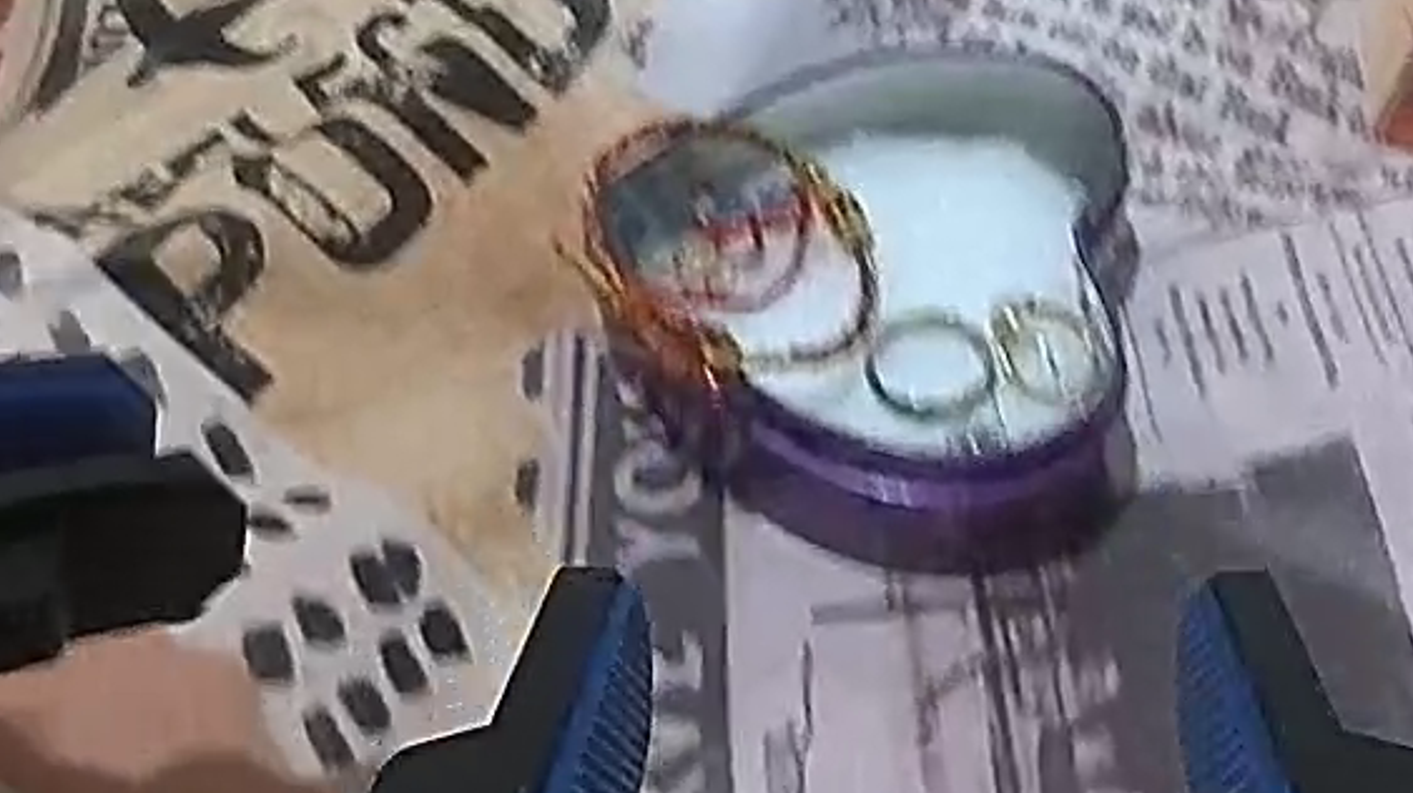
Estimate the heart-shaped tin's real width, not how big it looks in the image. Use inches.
roughly 3.5 inches
